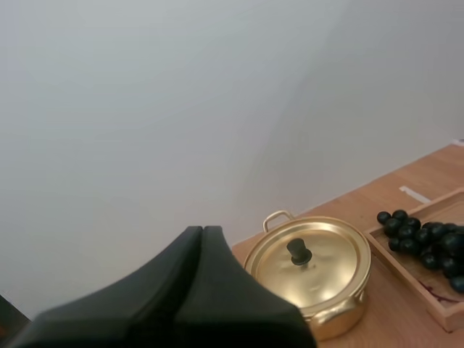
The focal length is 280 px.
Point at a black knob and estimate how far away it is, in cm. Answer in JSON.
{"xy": [301, 255], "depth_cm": 35.5}
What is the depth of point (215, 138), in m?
0.50
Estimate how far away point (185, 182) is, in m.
0.53
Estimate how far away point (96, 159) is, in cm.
48.7
